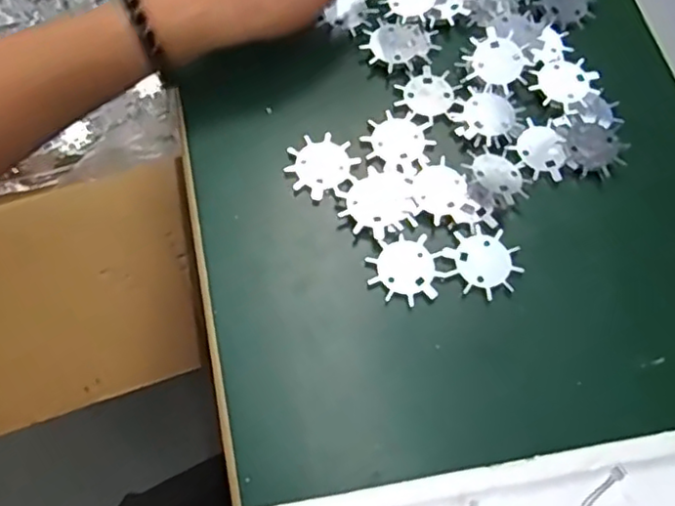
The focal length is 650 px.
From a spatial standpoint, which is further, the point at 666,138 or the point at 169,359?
the point at 169,359

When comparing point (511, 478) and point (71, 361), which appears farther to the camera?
point (71, 361)

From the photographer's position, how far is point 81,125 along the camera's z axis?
754 millimetres

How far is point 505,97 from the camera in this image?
1.256 ft

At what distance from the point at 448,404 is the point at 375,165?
0.14 meters

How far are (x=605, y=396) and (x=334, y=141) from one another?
193mm

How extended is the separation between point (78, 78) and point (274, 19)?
10.8 cm

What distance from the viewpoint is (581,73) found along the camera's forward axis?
1.276 feet

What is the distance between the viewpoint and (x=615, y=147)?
1.219ft

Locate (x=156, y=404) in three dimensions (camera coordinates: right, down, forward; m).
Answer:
(-0.285, 0.240, 1.019)

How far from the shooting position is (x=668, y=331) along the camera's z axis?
34.1cm

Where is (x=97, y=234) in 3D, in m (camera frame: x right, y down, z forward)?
(-0.224, -0.017, 0.600)

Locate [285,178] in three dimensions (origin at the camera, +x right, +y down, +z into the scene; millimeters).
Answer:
(-29, -42, 364)

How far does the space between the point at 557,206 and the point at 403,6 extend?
0.16 meters

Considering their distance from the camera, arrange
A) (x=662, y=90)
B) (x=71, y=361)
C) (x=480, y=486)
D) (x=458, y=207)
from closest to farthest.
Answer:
(x=480, y=486) < (x=458, y=207) < (x=662, y=90) < (x=71, y=361)

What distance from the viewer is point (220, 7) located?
335 millimetres

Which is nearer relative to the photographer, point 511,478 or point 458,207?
point 511,478

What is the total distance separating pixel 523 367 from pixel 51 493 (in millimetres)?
881

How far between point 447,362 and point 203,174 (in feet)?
0.55

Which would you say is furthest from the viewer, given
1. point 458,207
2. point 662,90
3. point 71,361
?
point 71,361

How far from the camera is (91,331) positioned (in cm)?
60.6

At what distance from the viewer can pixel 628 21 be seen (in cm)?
40.8

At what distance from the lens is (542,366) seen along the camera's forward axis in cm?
32.9
